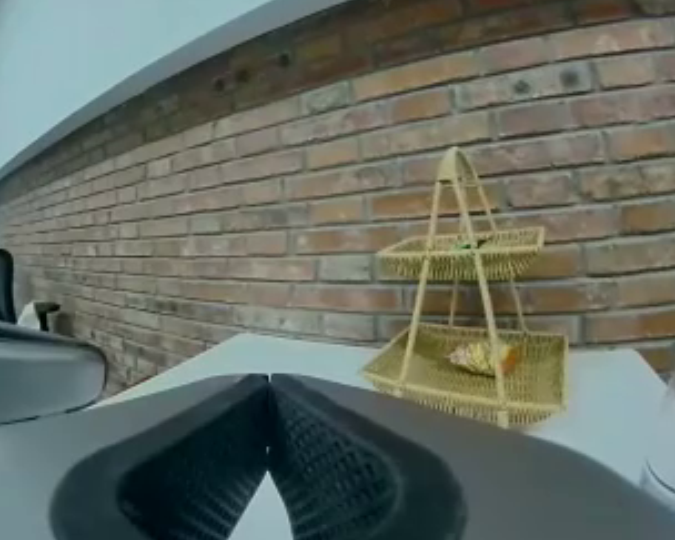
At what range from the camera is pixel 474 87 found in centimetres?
52.6

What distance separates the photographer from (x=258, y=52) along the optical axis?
0.66 meters

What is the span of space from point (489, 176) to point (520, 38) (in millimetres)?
246

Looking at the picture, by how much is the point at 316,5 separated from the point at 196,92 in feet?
1.33

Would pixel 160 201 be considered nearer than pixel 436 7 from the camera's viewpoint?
No

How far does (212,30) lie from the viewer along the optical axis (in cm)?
54.5

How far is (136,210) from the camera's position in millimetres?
916

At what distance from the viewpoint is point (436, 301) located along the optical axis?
0.62 metres

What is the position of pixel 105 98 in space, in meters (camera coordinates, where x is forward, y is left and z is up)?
(0.750, 0.668, 0.488)

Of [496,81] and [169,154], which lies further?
[169,154]

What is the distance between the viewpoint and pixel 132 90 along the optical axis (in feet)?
2.40

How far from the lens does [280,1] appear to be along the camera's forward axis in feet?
1.61

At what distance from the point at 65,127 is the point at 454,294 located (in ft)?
4.35

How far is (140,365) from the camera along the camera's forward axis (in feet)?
3.39

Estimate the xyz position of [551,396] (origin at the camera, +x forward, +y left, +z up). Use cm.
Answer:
(37.3, -25.1, -15.1)

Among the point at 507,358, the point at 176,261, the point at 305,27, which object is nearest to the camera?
the point at 507,358

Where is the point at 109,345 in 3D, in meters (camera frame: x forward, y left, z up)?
(1.107, 0.846, -0.320)

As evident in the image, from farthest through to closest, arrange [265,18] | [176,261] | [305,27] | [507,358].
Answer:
[176,261] → [305,27] → [265,18] → [507,358]

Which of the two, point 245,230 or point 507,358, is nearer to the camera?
point 507,358

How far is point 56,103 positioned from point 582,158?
148.4 cm

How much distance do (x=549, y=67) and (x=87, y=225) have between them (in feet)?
4.74

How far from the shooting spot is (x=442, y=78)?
541mm

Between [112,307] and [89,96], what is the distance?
0.74m
